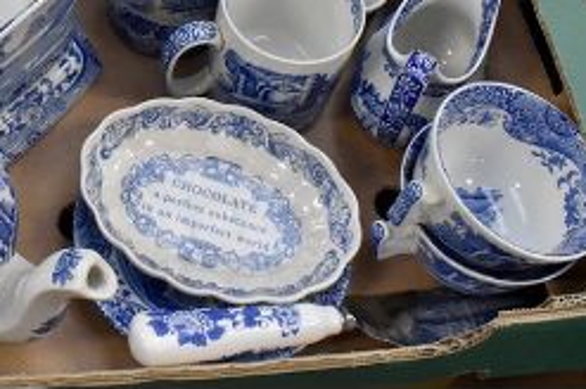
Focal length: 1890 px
[request] How long do you think the small dish at (219,200) is?
[reply] End to end, the small dish at (219,200) spans about 145 mm.
[request] i need the depth for the teacup at (504,183)
[reply] In camera coordinates, the teacup at (504,183) has a depth of 960 mm.
[request] what's the real distance the small dish at (219,200) to the teacup at (504,183)
[reply] The Euclidean distance from the small dish at (219,200) to the teacup at (504,183) measures 145 mm.
[request] What's the camera depth reading for the small dish at (219,200)?
[reply] Judging by eye, the small dish at (219,200) is 956 mm from the camera.
